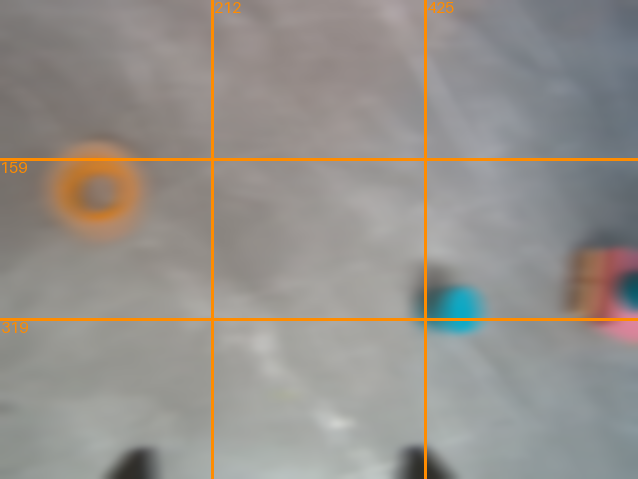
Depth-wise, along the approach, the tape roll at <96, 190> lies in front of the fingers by 0.165 m.
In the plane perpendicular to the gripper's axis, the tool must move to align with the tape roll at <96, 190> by 0.107 m to the left and 0.011 m up.
